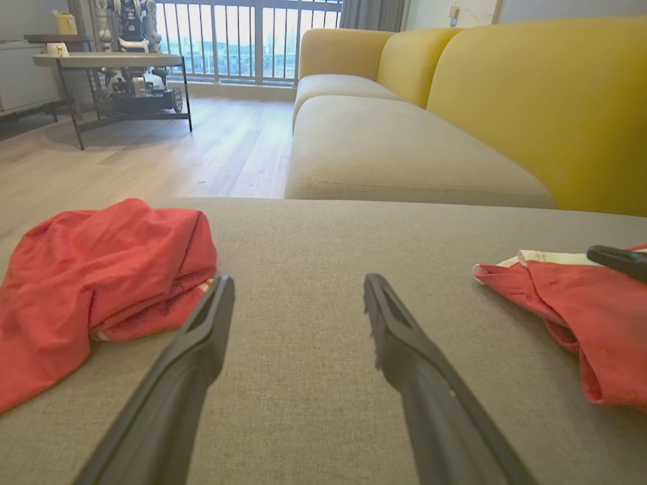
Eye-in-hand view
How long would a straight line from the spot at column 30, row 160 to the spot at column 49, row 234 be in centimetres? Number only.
173
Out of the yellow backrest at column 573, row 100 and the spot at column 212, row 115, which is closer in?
yellow backrest at column 573, row 100
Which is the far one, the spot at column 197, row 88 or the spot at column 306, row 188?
spot at column 197, row 88
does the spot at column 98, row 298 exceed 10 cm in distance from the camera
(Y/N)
Y.
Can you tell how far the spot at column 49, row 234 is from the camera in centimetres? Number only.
28
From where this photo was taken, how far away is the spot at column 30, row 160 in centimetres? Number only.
146
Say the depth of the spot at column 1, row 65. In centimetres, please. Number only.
154
